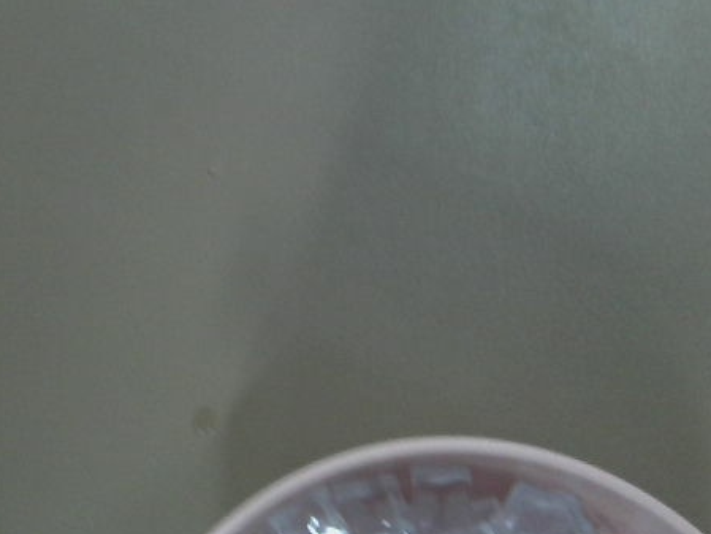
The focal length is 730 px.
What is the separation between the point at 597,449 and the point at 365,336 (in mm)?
104

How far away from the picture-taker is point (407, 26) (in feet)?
1.061

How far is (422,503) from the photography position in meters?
0.250

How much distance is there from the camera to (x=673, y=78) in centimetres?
32.2

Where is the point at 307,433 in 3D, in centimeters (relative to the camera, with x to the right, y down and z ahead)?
(-2.0, 6.9, 30.1)

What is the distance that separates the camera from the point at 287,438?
30.1 cm

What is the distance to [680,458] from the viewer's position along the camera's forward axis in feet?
0.993

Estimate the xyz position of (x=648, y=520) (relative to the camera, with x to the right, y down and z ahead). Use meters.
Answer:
(0.087, 0.075, 0.221)

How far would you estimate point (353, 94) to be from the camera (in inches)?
12.58

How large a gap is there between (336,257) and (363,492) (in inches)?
4.00

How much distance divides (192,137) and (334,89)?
0.213 feet

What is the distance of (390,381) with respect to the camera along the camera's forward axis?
305 millimetres

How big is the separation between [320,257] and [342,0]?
0.113 metres

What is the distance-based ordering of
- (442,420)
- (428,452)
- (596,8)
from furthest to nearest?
(596,8) > (442,420) > (428,452)

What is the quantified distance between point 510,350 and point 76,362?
183 mm

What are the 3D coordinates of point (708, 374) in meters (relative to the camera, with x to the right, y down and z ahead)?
(0.143, 0.044, 0.307)

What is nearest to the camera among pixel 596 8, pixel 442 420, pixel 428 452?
pixel 428 452

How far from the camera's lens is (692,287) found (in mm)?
311

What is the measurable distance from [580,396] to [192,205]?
18.1 cm

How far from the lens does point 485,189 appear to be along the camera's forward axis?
1.034ft

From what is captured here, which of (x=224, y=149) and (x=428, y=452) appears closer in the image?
(x=428, y=452)

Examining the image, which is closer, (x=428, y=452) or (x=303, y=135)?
(x=428, y=452)
